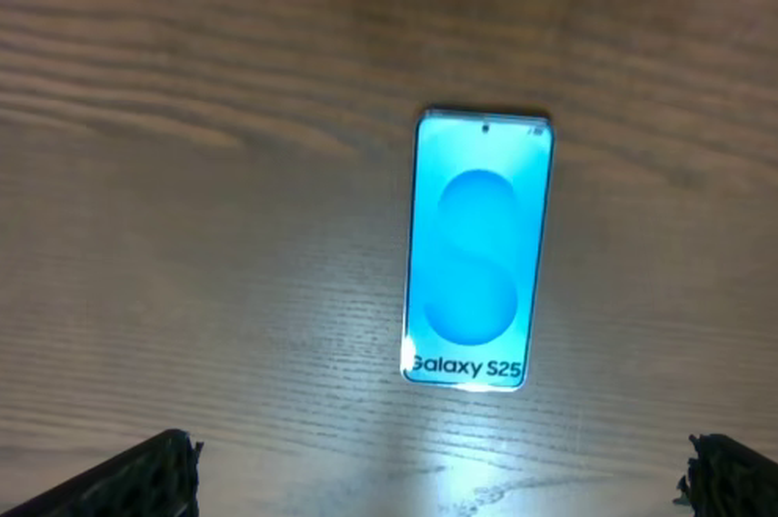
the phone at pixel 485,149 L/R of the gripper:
right
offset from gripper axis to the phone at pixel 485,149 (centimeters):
right 2 / up 2
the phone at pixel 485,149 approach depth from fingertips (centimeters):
18
